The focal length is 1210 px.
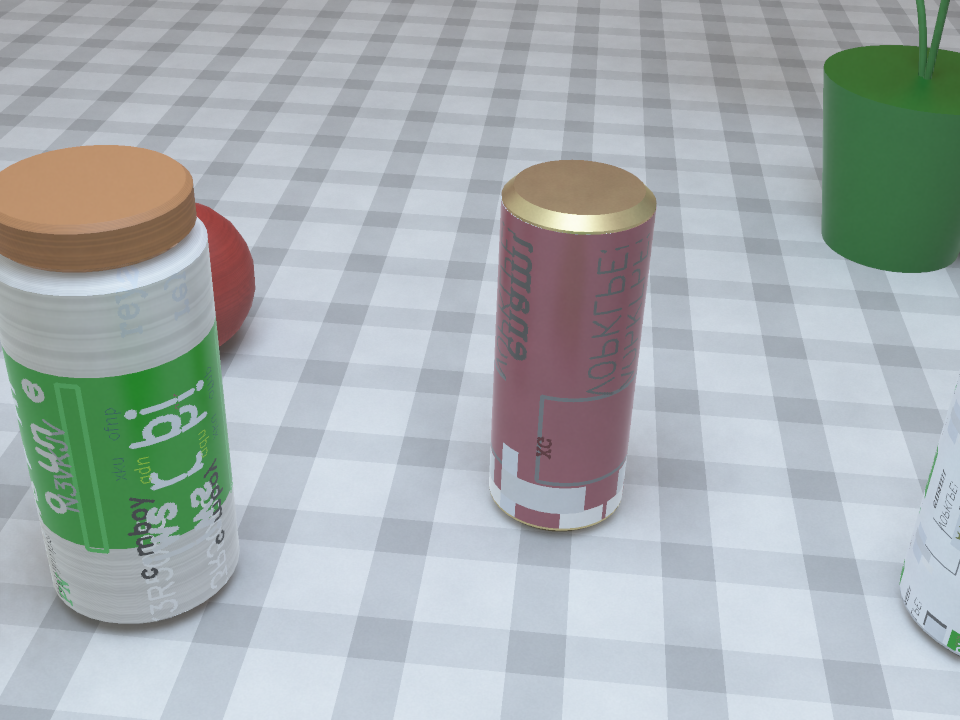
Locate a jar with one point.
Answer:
[117, 379]

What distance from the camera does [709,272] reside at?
64.6 cm

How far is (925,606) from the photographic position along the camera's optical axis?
16.40 inches

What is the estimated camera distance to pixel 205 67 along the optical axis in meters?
0.892

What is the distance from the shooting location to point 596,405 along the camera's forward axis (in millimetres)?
430

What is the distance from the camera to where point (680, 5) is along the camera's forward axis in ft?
3.483

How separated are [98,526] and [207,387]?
57 mm

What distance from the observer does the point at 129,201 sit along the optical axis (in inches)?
13.66

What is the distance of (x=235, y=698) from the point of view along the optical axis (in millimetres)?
391

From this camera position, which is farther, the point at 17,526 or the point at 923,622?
the point at 17,526

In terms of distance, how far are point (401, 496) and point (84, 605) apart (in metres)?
0.128

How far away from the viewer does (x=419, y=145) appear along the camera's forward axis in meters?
0.780

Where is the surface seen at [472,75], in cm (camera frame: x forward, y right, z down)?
(89.4, -0.6, -21.0)

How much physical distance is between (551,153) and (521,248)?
38.5cm

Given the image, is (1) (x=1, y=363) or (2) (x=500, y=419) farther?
(1) (x=1, y=363)

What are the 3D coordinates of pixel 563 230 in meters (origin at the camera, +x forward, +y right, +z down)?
(0.392, 0.027, -0.042)

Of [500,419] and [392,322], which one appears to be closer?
[500,419]

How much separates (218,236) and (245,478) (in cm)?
11.3
